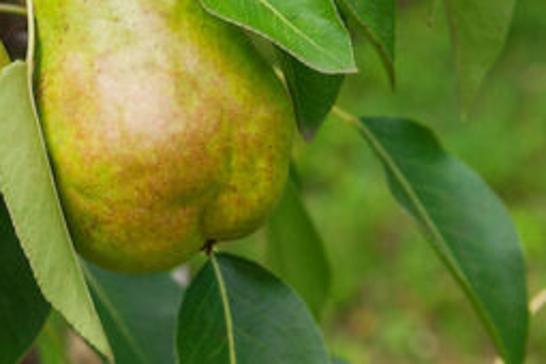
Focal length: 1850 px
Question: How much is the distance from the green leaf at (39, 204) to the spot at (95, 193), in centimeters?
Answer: 1.9

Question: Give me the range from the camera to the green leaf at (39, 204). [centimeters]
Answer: 48.8

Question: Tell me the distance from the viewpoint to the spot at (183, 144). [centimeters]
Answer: 49.6

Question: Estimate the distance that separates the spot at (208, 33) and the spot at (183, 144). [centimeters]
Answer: 3.7

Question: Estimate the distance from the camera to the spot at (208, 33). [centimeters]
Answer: 51.5

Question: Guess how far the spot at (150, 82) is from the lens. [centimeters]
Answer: 50.1

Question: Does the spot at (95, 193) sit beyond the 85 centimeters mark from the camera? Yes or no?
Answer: no

